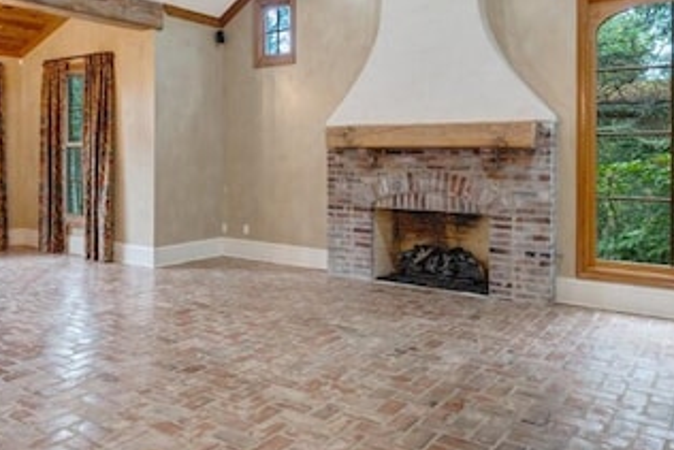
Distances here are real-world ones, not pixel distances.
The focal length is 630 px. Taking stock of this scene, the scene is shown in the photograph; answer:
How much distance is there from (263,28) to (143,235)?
9.47ft

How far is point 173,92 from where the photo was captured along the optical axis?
7212 mm

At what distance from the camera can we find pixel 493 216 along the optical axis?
6104 millimetres

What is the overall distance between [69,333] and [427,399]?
2.56 meters

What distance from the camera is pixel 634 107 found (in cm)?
564

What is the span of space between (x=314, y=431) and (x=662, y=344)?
2.91 meters

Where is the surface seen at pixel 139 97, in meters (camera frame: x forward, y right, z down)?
(7.14, -2.34, -1.51)

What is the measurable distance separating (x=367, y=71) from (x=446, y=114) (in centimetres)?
95

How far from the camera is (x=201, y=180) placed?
7720 millimetres

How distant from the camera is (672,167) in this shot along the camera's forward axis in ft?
18.2

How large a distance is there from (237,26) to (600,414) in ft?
19.4

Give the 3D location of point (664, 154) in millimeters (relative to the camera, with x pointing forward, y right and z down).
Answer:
(5583, 2608, -604)

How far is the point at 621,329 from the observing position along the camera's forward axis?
5214 millimetres

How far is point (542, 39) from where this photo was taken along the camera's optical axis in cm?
587

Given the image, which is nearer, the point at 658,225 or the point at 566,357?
the point at 566,357

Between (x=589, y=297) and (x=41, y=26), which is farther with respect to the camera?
(x=41, y=26)

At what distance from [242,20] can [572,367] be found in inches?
215

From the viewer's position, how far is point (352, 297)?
591cm

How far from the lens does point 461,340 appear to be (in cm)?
471

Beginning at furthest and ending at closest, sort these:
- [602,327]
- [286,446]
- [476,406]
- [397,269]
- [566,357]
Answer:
[397,269] → [602,327] → [566,357] → [476,406] → [286,446]

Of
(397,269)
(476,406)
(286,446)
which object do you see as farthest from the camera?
(397,269)

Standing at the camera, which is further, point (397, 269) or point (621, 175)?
point (397, 269)

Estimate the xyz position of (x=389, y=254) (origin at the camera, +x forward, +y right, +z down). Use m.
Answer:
(6.95, 0.51, 0.29)
